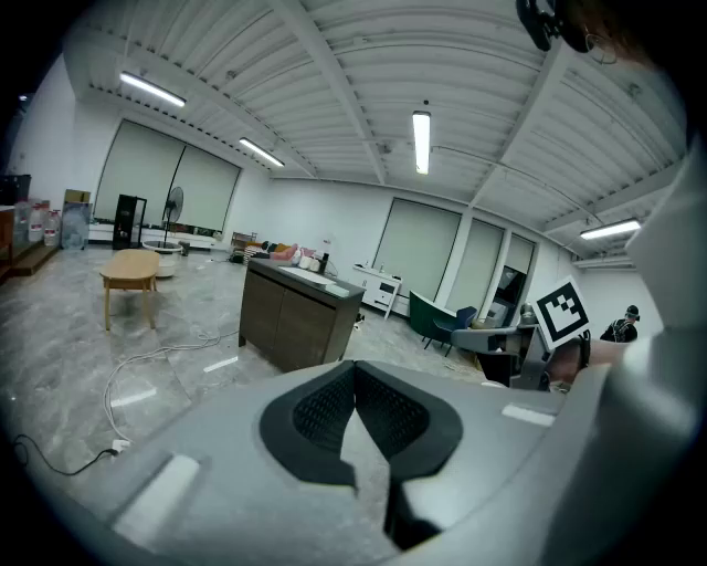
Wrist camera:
- cabinet (x, y): [295, 314]
